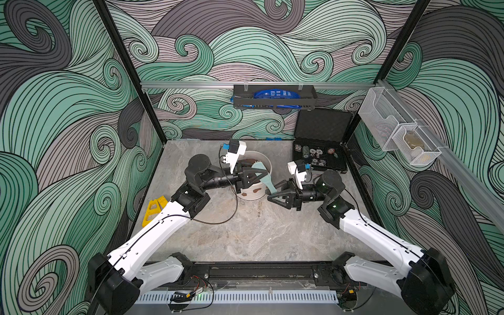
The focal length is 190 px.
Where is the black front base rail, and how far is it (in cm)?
(202, 271), 76.0 cm
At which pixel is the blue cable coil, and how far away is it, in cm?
(270, 93), 94.3 cm
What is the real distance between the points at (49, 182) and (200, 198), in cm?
44.0
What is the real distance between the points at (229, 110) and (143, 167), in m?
0.568
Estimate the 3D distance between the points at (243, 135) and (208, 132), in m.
0.221
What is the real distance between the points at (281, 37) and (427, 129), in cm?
66.5
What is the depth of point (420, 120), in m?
0.724
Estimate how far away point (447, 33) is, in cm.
67.0
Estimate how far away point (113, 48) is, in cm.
81.3
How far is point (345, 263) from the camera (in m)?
0.641
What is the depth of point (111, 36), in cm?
78.4
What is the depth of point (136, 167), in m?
0.969
